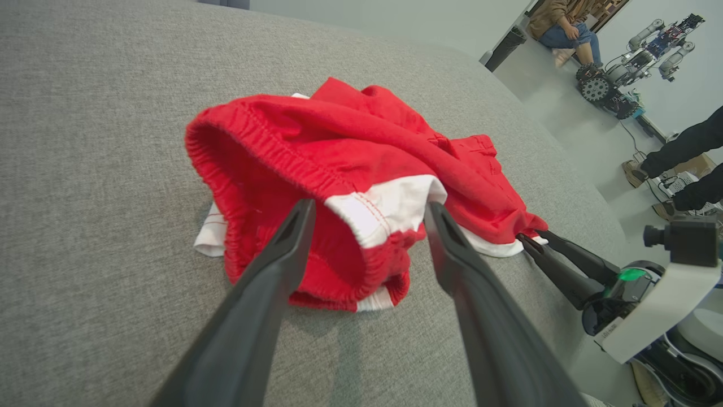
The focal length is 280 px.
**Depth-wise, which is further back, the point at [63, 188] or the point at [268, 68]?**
the point at [268, 68]

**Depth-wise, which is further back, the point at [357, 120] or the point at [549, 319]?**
the point at [549, 319]

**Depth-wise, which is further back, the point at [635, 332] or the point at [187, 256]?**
the point at [635, 332]

